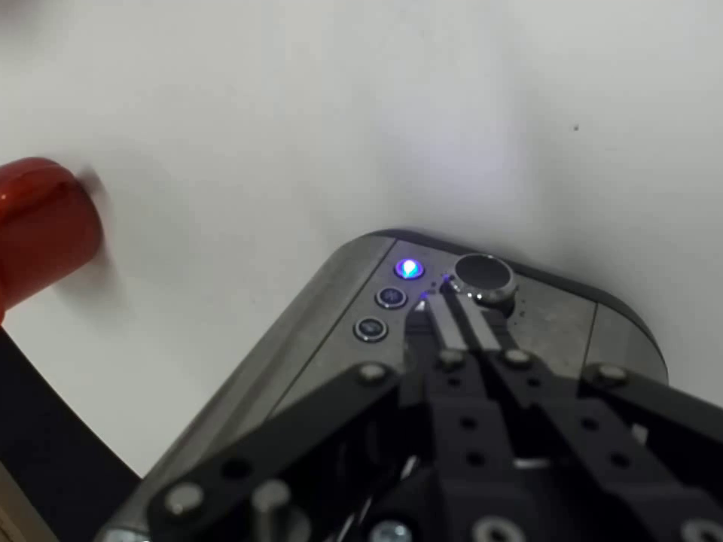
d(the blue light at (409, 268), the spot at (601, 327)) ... 7.4 cm
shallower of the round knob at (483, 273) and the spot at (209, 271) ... the round knob at (483, 273)
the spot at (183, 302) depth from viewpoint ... 37.5 cm
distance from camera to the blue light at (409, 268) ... 22.5 cm
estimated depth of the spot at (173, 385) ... 43.4 cm
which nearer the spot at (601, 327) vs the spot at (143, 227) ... the spot at (601, 327)
